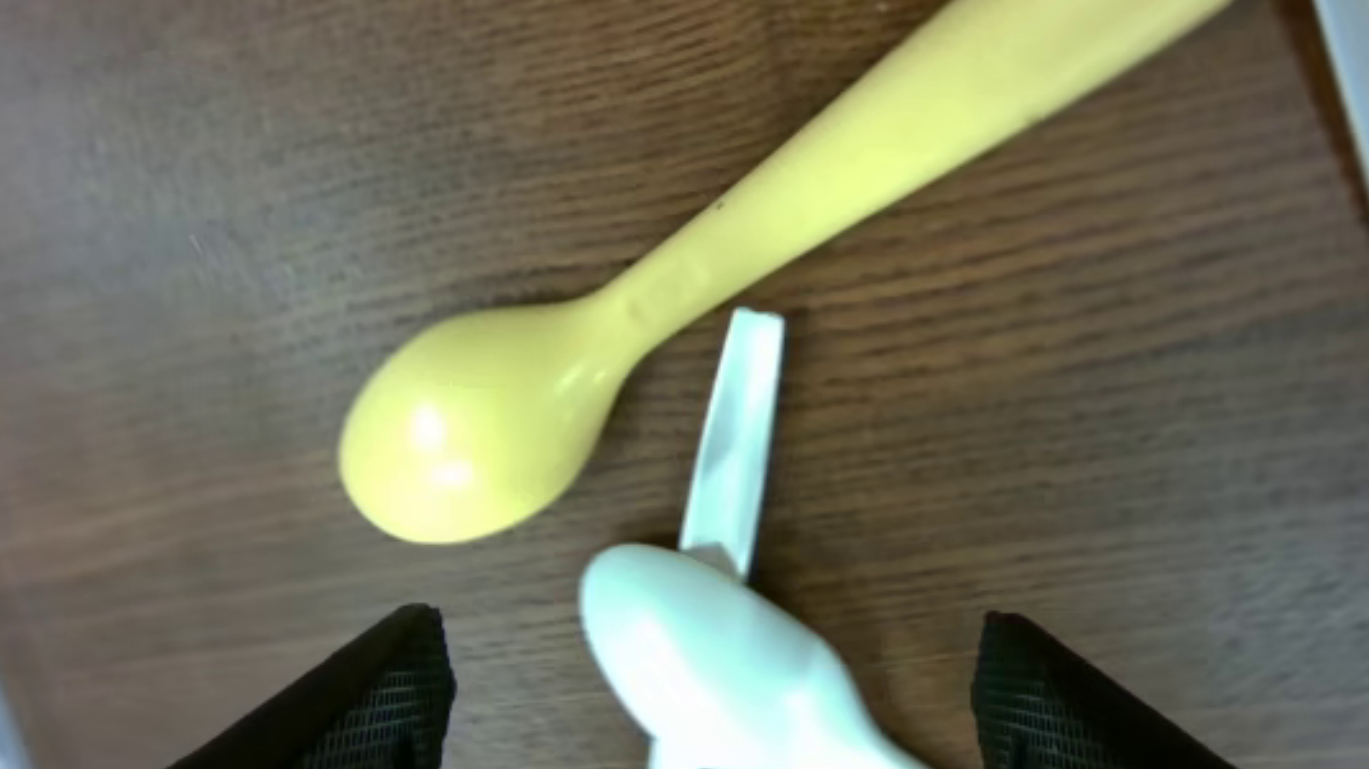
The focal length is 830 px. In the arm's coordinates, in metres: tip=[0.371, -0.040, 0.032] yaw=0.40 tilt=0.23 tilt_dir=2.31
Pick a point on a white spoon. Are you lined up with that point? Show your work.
White spoon: at (731, 683)
Spot straight below the gripper: (730, 508)
Offset right in the picture ≈ 0.002 m
Offset up in the picture ≈ -0.025 m
Picture right, in the arm's axes = (cos(yaw), sin(yaw)) = (cos(0.40), sin(0.40)) = (0.921, 0.389)
Picture up, in the arm's axes = (-sin(yaw), cos(yaw)) = (-0.389, 0.921)
Move = offset right × picture right + offset up × picture up = 0.002 × (0.921, 0.389) + (-0.025) × (-0.389, 0.921) = (0.012, -0.022) m
Target = tip + move = (0.371, -0.040) + (0.012, -0.022) = (0.383, -0.062) m
Distance to move = √(0.012² + (-0.022)²) = 0.025 m
Lined up (within 0.02 m)? 0.025 ≥ 0.02, so no
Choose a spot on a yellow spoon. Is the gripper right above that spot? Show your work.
Yellow spoon: at (476, 415)
Spot straight below the gripper: (730, 508)
Offset right in the picture ≈ -0.038 m
Offset up in the picture ≈ 0.017 m
Picture right, in the arm's axes = (cos(yaw), sin(yaw)) = (cos(0.40), sin(0.40)) = (0.921, 0.389)
Picture up, in the arm's axes = (-sin(yaw), cos(yaw)) = (-0.389, 0.921)
Move = offset right × picture right + offset up × picture up = -0.038 × (0.921, 0.389) + 0.017 × (-0.389, 0.921) = (-0.042, 0.001) m
Target = tip + move = (0.371, -0.040) + (-0.042, 0.001) = (0.329, -0.039) m
Distance to move = √((-0.042)² + 0.001²) = 0.042 m
Lined up (within 0.02 m)? 0.042 ≥ 0.02, so no
